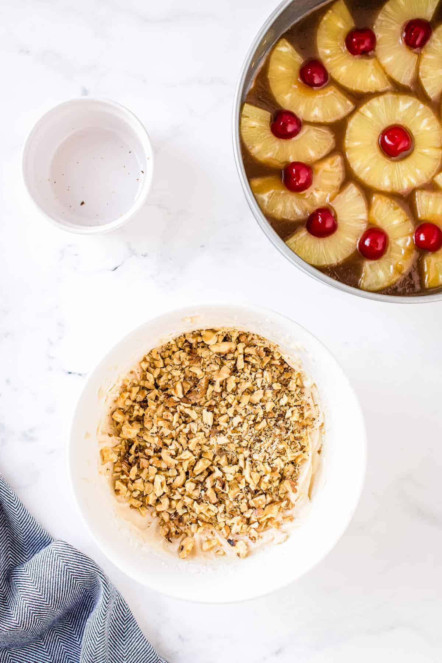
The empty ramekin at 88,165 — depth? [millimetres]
Somewhere near 713 millimetres.
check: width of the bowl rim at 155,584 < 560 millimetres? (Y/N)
Y
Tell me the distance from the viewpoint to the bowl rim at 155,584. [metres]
The bowl rim at 155,584 sits about 0.659 metres away.
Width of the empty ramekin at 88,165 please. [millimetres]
It's about 108 millimetres across.
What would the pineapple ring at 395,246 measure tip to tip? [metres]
About 0.071 metres.
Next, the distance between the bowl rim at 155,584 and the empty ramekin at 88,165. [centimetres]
34.3 centimetres
